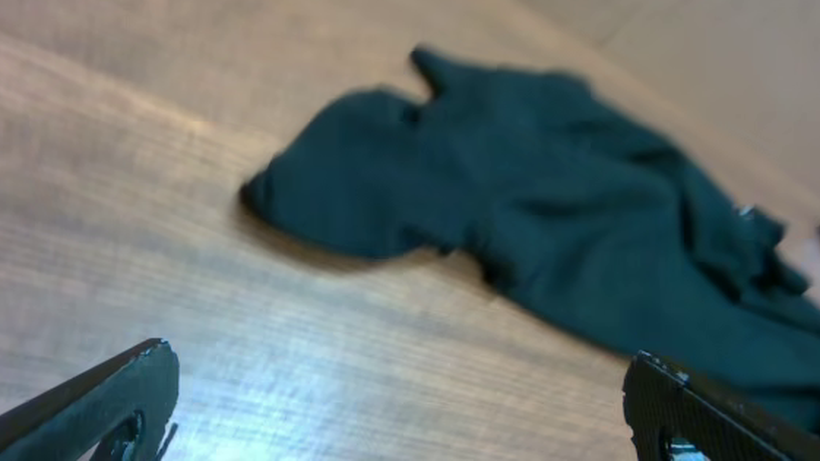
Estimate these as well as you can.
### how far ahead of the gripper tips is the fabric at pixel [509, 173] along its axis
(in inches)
approx. 7.0 in

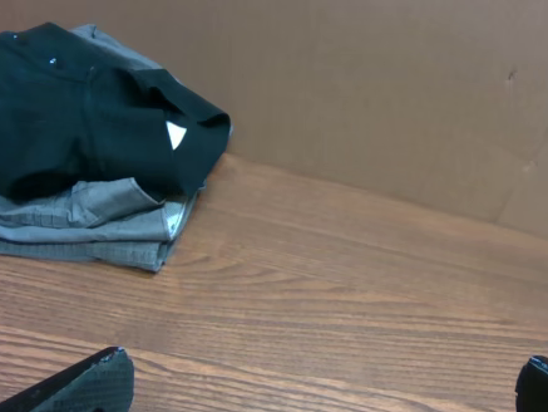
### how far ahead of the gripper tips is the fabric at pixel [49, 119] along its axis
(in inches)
approx. 10.2 in

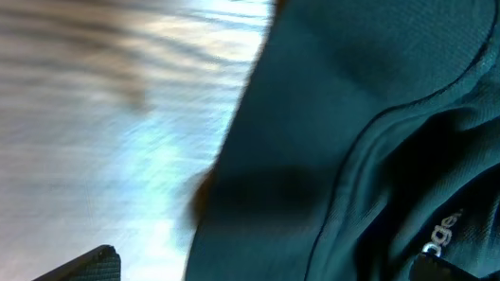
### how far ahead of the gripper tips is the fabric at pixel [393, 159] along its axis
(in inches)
approx. 2.0 in

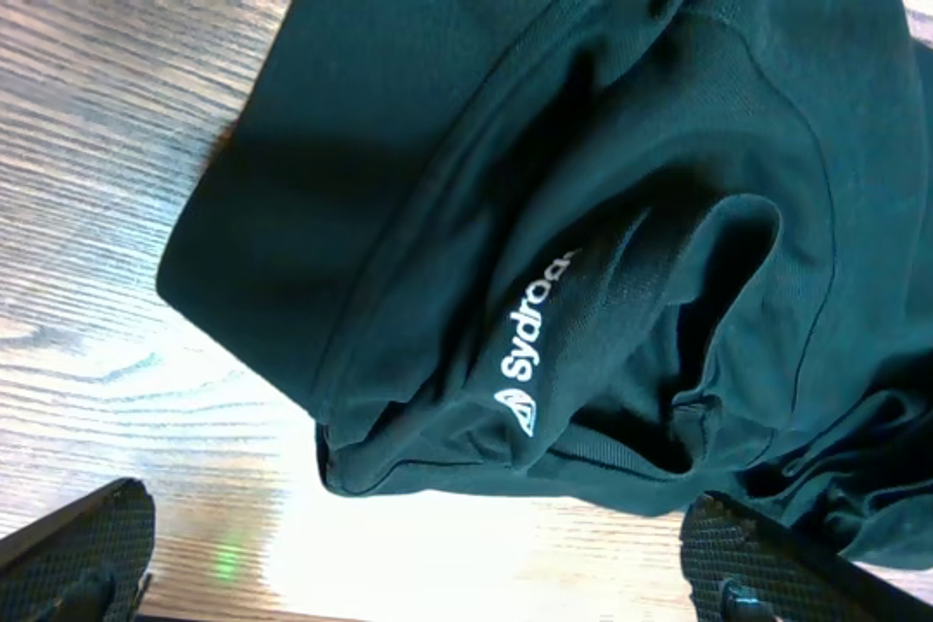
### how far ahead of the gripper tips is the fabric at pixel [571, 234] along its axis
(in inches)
approx. 2.9 in

